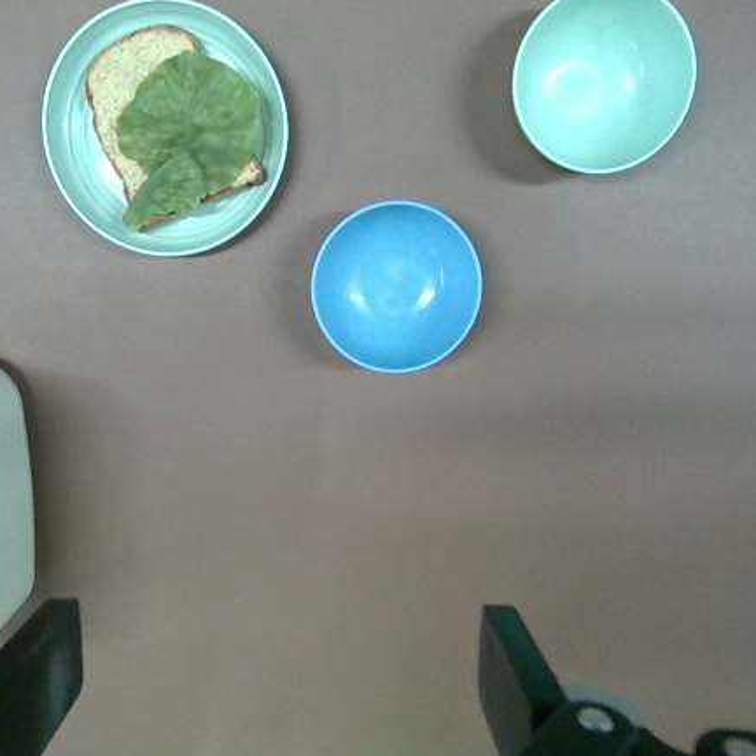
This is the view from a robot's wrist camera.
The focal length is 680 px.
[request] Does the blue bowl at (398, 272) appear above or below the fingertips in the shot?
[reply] Above.
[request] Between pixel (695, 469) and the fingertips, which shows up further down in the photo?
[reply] The fingertips.
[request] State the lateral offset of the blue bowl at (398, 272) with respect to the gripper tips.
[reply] Right: 7cm.
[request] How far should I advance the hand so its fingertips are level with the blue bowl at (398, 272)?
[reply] 42cm.
